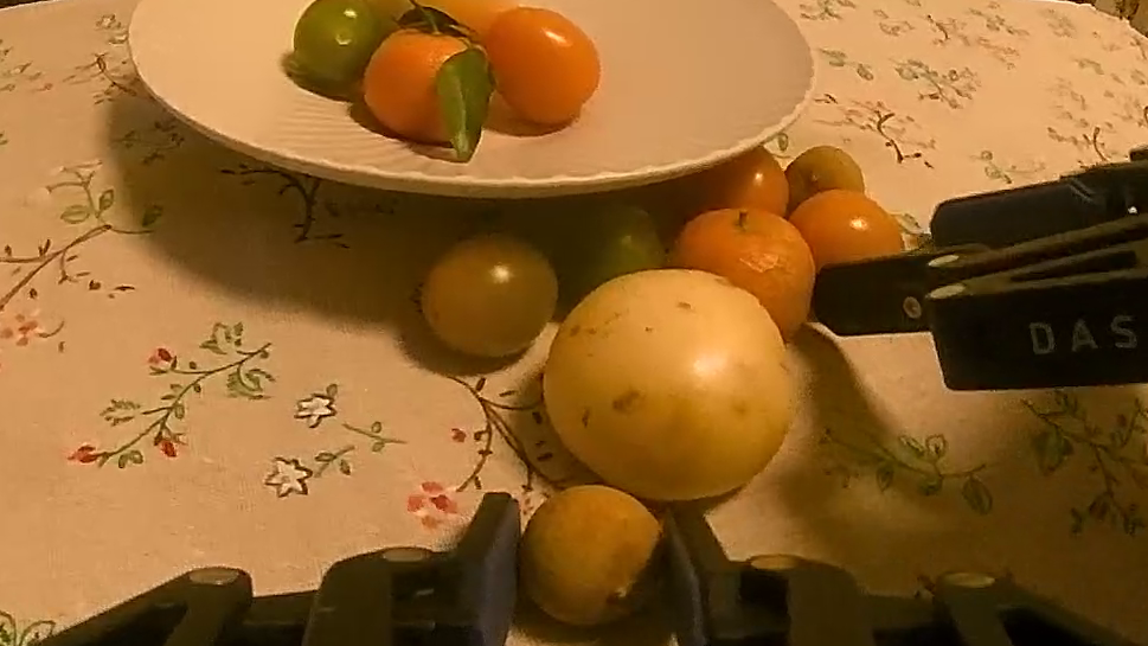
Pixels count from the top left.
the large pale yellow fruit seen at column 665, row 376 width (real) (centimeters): 5
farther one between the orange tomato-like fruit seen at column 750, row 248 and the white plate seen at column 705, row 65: white plate
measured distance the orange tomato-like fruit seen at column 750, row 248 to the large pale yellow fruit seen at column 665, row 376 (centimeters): 6
